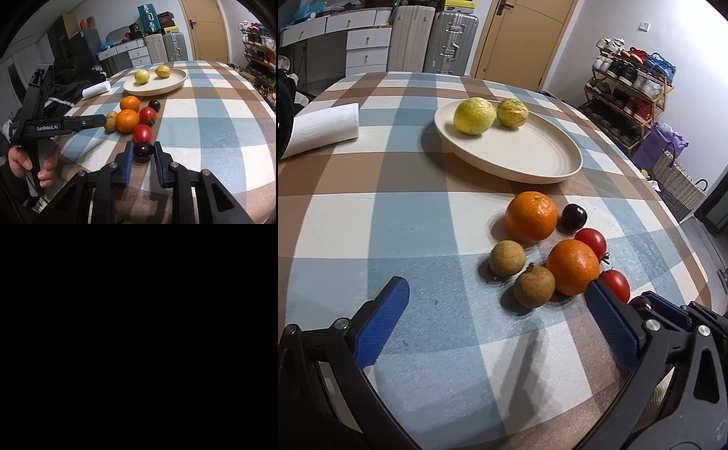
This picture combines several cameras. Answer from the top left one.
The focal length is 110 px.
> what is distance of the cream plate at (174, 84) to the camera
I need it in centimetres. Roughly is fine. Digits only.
23
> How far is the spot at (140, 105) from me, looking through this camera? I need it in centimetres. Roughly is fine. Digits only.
25
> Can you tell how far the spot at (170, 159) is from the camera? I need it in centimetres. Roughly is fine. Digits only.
9
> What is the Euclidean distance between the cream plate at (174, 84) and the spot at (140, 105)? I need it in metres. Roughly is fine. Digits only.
0.09
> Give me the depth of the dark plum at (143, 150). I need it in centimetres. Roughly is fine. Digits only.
12
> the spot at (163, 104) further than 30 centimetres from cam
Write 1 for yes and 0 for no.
0
